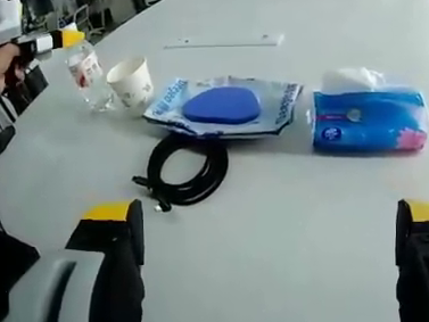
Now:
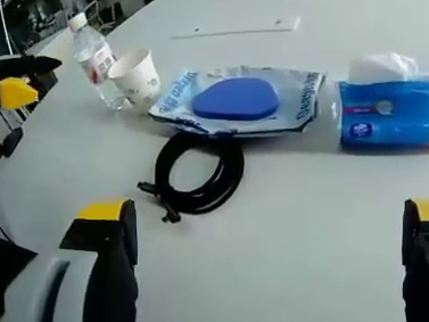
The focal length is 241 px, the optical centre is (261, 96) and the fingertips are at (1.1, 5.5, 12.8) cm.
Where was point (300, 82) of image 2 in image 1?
[281, 92]
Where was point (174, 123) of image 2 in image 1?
[166, 125]
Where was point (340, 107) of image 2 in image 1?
[314, 114]
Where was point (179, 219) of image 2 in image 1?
[170, 209]
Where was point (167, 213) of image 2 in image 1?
[159, 204]
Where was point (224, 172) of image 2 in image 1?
[210, 169]
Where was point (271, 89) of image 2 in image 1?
[254, 97]
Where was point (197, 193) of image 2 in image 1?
[186, 186]
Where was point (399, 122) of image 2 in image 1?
[366, 127]
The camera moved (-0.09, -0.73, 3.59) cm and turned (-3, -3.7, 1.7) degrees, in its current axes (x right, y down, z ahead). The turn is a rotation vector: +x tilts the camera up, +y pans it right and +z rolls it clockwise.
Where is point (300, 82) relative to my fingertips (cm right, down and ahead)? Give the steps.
In image 1: (281, 92)
Lens distortion: small
Corrected for the turn = (281, 92) rotated by (3, 3.7, -1.7) degrees = (297, 78)
Parallax in y = 78 - 82 = -4 px, too small to triangulate
Depth by eye ~ 30.8 cm
Right of the camera = (x - centre x) * depth / focal length = (300 - 261) * 30.8 / 241 = 5.0 cm
Down from the camera = (y - centre y) * depth / focal length = (82 - 96) * 30.8 / 241 = -1.8 cm
From the fingertips = (right, down, depth) - fingertips = (5.0, -1.8, 30.8) - (1.1, 5.5, 12.8) = (3.9, -7.3, 18.0) cm
Would closing now pinch that exact spot? no
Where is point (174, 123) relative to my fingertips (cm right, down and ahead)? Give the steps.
In image 1: (166, 125)
Lens distortion: too large to triangulate
Depth by eye ~ 29.5 cm
Right of the camera ~ -11.1 cm
Down from the camera ~ 3.5 cm
From the fingertips = (right, down, depth) - fingertips = (-11.1, 3.5, 29.5) - (1.1, 5.5, 12.8) = (-12.2, -2.0, 16.7) cm
Would closing now pinch that exact spot? no
